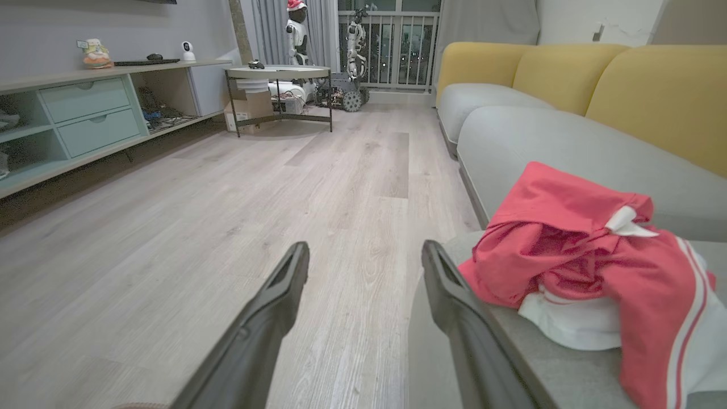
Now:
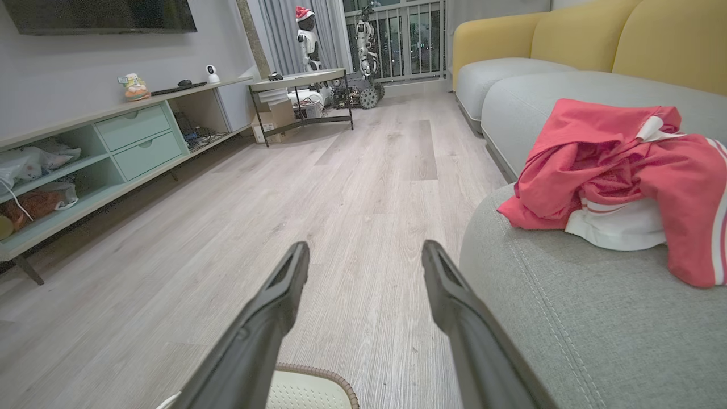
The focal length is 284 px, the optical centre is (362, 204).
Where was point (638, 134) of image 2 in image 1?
[608, 223]
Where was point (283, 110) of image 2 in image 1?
[260, 101]
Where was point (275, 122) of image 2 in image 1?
[250, 113]
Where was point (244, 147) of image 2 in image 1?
[213, 134]
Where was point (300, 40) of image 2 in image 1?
[288, 30]
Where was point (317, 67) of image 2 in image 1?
[303, 61]
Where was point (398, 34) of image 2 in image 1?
[390, 41]
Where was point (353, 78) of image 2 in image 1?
[339, 78]
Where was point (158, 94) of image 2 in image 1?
[123, 65]
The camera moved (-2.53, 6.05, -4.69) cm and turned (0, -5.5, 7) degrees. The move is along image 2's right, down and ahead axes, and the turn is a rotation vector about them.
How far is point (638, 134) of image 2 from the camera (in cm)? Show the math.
Same point in image 1: (608, 223)
Lens distortion: too large to triangulate
Estimated depth ~ 28.5 cm
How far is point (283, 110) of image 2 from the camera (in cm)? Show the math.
Same point in image 1: (260, 101)
Lens distortion: small
Without the rotation = (260, 101) rotated by (0, 5.5, -7) degrees = (279, 115)
Parallax in y = 115 - 110 = 5 px, too small to triangulate
Estimated depth ~ 242.1 cm
